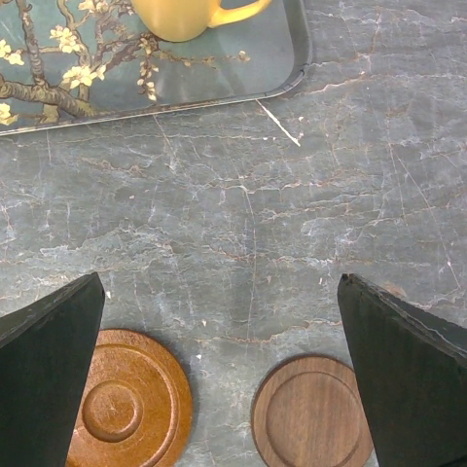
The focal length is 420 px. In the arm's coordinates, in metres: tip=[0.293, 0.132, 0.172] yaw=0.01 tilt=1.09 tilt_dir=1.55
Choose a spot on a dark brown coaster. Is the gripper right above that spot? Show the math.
Dark brown coaster: pixel (309, 427)
Where the gripper would land: (208, 302)
Error right in the image ~ 0.072 m
Error up in the image ~ -0.087 m
Image right, in the arm's axes = (cos(yaw), sin(yaw)) = (cos(0.01), sin(0.01)) = (1.000, 0.010)
Image up, in the arm's axes = (-sin(yaw), cos(yaw)) = (-0.010, 1.000)
Move = error right * image right + error up * image up = 0.072 * (1.000, 0.010) + (-0.087) * (-0.010, 1.000) = (0.073, -0.086) m
New position = tip + move = (0.293, 0.132) + (0.073, -0.086) = (0.366, 0.046) m
Length of the move = sqrt(0.073**2 + (-0.086)**2) = 0.113 m
Lined up (within 0.02 m)? 0.113 >= 0.02, so no
